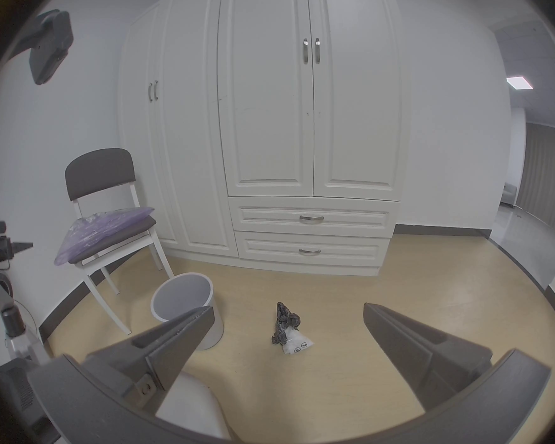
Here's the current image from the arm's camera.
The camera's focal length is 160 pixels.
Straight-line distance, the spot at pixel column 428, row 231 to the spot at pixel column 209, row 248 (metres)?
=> ~1.777 metres
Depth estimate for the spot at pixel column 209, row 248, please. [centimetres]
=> ~94.7 centimetres
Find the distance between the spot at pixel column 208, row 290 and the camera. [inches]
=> ~22.2 inches
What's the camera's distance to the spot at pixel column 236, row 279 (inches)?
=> ~34.7 inches
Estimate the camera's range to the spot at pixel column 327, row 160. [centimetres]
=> ~61.5 centimetres
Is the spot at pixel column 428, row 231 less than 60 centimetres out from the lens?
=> No
